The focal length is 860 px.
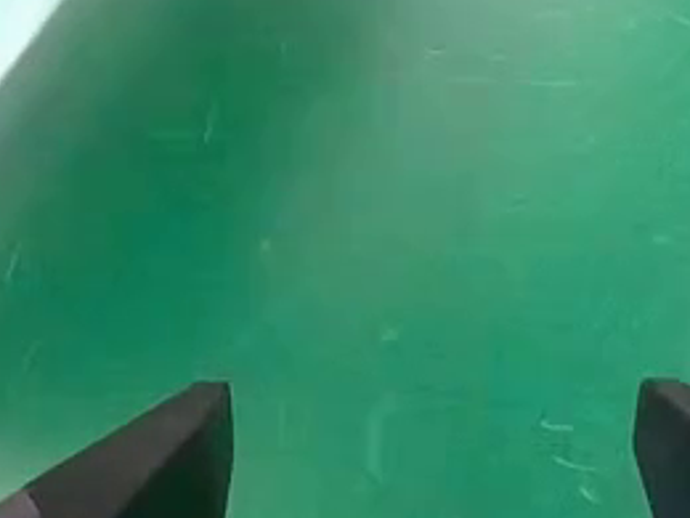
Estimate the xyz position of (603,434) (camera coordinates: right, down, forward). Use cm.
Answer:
(4.9, 3.3, 16.0)

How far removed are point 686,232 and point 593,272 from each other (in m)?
0.02

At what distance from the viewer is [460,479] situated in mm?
169

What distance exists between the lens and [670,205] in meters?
0.18

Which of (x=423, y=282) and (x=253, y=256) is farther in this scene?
(x=253, y=256)

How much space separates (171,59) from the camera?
30.1 centimetres

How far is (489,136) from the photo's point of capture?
0.703 ft

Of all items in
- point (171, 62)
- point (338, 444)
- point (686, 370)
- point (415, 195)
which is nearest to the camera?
point (686, 370)

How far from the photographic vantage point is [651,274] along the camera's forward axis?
17.4 centimetres

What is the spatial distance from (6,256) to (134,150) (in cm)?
5.4

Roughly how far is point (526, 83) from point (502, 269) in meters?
0.06

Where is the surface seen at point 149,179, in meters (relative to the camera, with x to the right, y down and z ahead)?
(-0.060, -0.025, 0.269)

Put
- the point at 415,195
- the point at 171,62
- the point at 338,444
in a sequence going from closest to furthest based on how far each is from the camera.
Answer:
the point at 338,444, the point at 415,195, the point at 171,62

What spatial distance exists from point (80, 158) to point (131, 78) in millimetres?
35

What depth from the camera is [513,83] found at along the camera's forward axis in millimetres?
221

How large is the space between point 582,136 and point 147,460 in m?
0.15

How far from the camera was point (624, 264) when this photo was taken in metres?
0.18

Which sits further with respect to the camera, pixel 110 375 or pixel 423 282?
pixel 110 375

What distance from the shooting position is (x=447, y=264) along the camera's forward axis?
0.20 metres

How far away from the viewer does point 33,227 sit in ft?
0.93

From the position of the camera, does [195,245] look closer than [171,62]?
Yes

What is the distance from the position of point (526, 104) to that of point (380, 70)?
0.05 m

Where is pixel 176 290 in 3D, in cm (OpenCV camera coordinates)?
(-4.6, 0.9, 23.5)
